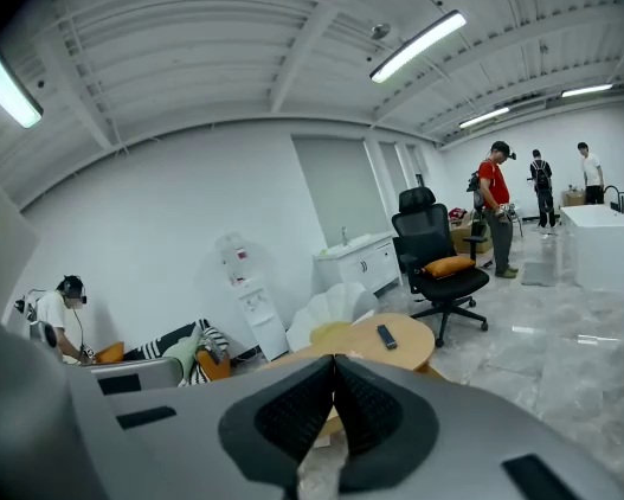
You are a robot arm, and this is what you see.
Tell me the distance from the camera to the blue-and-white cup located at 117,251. I don't see a blue-and-white cup.
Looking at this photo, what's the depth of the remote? 0.73 m
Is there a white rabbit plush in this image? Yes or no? No
